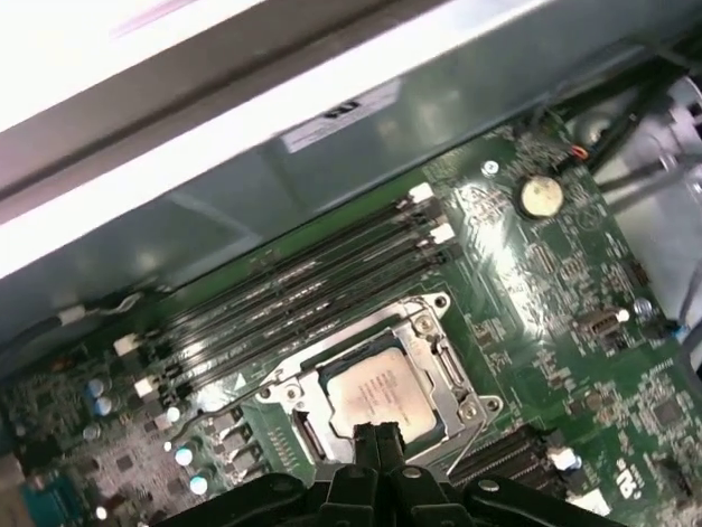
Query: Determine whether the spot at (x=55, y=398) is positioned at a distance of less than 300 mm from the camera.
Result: yes
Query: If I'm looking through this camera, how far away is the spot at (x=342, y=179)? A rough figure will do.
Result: 173 mm
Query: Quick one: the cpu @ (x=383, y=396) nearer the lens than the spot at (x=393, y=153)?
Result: no
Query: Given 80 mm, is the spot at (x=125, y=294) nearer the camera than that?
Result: no
